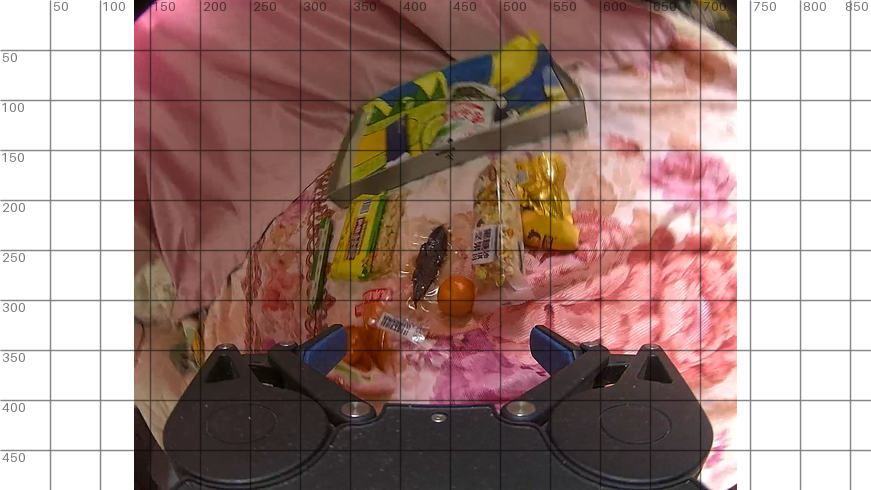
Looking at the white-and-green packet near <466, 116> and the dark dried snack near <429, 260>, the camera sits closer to the dark dried snack.
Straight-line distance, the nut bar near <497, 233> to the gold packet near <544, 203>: 2.4 in.
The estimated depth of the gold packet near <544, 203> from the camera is 9.2 in.
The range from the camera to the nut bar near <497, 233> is 8.4 in.
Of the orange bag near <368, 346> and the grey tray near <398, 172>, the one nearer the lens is the orange bag.
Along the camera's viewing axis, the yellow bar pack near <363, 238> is 11.6 in out.
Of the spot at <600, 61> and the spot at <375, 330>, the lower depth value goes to the spot at <375, 330>.
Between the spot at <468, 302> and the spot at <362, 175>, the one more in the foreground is the spot at <468, 302>.
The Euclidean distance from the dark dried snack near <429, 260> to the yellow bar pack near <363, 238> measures 3.1 in.
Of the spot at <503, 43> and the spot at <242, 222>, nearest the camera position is the spot at <503, 43>.
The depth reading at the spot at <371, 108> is 19.1 in.
